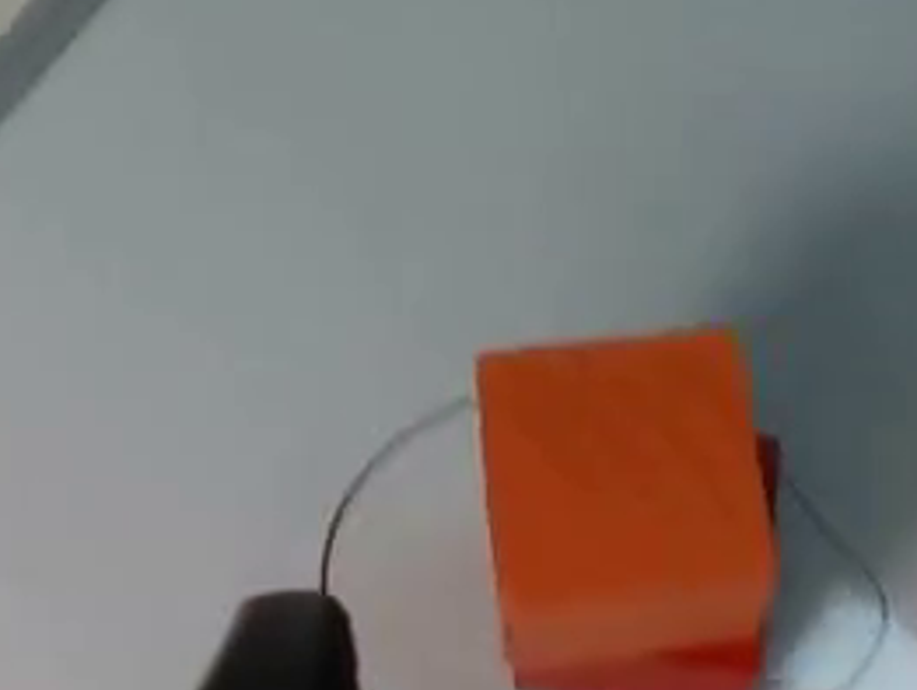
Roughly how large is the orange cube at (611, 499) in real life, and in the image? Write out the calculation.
Physical size ≈ 4.8 cm
Edges: (487, 517), (757, 480)
Apparent size = √((757 - 487)² + (517 - 480)²) = 273 px
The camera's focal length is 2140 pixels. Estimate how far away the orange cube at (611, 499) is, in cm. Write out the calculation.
Depth = focal length · physical size / apparent size = 2140 · 4.8 / 273 = 37.6 cm
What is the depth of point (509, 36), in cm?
54.3
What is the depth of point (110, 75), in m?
0.547
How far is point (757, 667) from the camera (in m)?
0.425
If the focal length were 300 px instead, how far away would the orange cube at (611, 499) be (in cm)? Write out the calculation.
Depth = focal length · physical size / apparent size = 300 · 4.8 / 273 = 5.3 cm
